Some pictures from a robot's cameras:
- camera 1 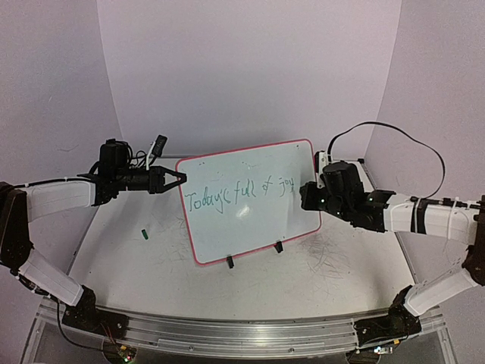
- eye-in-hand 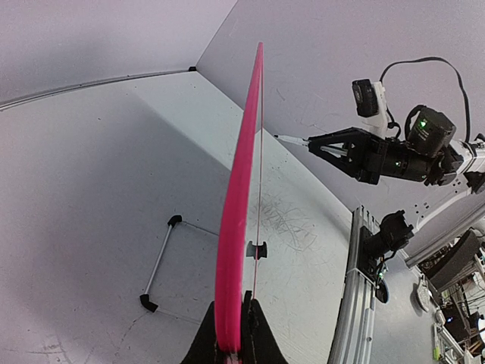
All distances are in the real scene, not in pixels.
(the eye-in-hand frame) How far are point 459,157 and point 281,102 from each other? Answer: The direct distance between point 459,157 and point 281,102 works out to 0.554m.
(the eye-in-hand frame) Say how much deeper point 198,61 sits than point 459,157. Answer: Point 198,61 is farther from the camera than point 459,157 by 0.513m.
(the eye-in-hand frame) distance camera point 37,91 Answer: The estimated depth of point 37,91 from the camera is 0.395m.
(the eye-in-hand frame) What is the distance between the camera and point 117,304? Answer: The camera sees point 117,304 at a depth of 0.260m.
